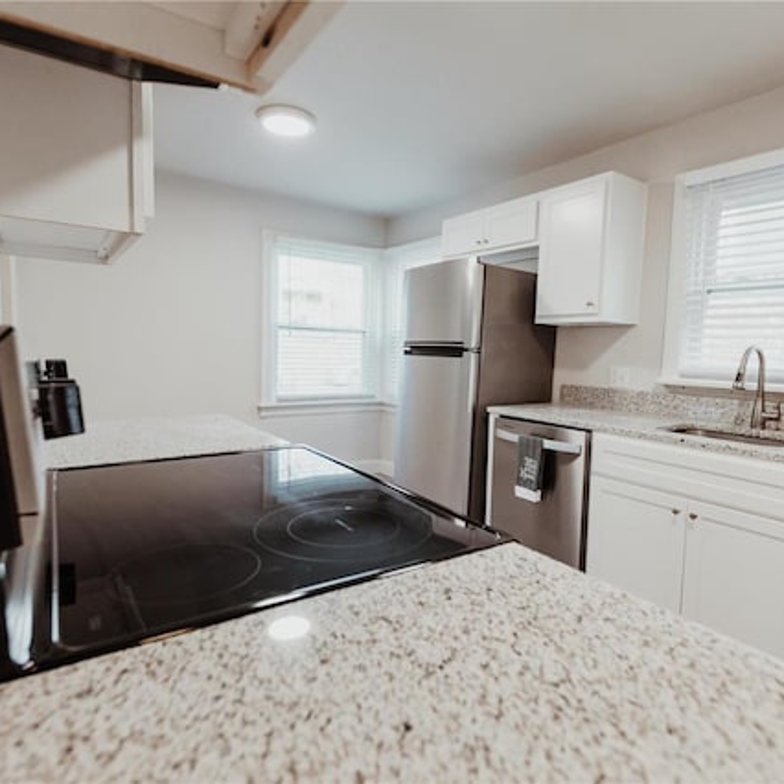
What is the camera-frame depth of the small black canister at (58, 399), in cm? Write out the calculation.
Edges: (53, 359), (62, 437)
Real size parallel to the image plane ≈ 10.6 cm
Size in pixels = √((62 − 53)² + (437 − 359)²) = 79 px
Focal length ≈ 490 px
Depth = focal length × real size / size in pixels = 490 × 10.6 / 79 = 65.7 cm
